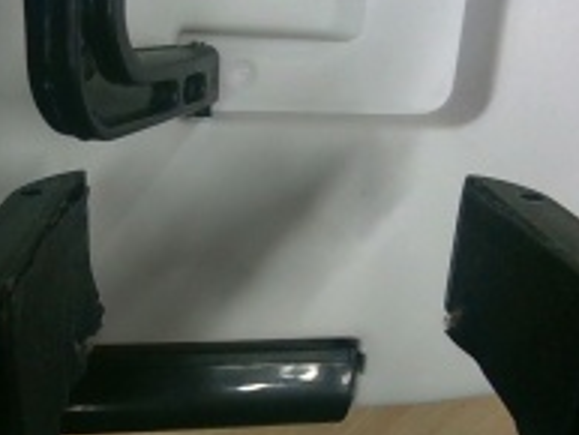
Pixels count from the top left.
Prompt: Depth to the surface at (415,130), please.
Response: 0.127 meters

Prompt: Which of the surface at (199,31) and the surface at (439,379) is the camera farther from?
Response: The surface at (439,379)

Prompt: Which lies at the greater depth: the surface at (172,328) or the surface at (19,304)?
Response: The surface at (172,328)

Prompt: Please report the distance between the lens and the surface at (466,40).
Response: 0.126 meters

Prompt: Tell me how far into the scene the surface at (199,139) sits, measured from the camera.
Response: 0.117 meters

Prompt: In three-dimensional space, how far apart are the surface at (199,139) and the surface at (415,130)?
Response: 0.041 meters

